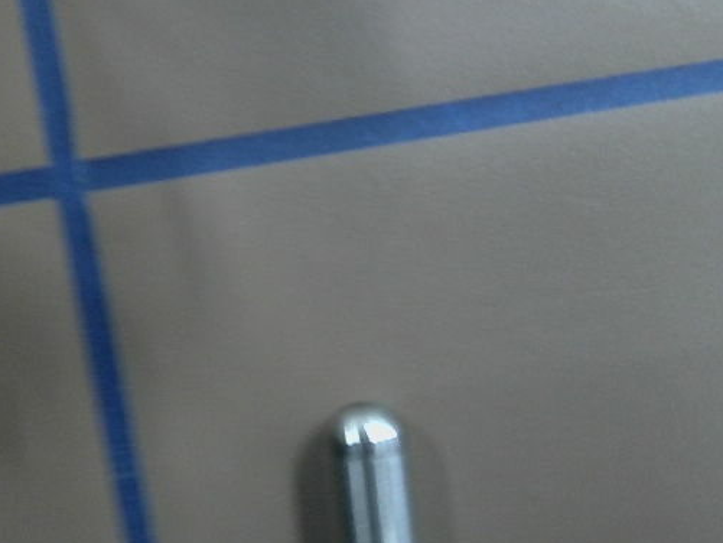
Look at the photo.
does the camera sit more than 31 centimeters from the spot at pixel [531, 31]
nope

Tell me how far into the scene the spot at pixel [449, 156] sits, measured from the camera. Tell me briefly.
About 21 centimeters from the camera.

i need the depth for the spot at pixel [176, 123]
Tell me briefly.
Depth: 20 centimeters.

How much distance separates the camera from the spot at pixel [325, 490]? Tell me briefly.
Somewhere near 21 centimeters.

how far is it the spot at pixel [176, 123] to the spot at pixel [3, 409]
Tell me briefly.
Just about 10 centimeters.

What's the distance to the spot at pixel [3, 409] from the camera position? Tell me briefly.
21 centimeters.

Depth of the spot at pixel [103, 5] from the viewer? Tell me briefly.
Looks like 20 centimeters.

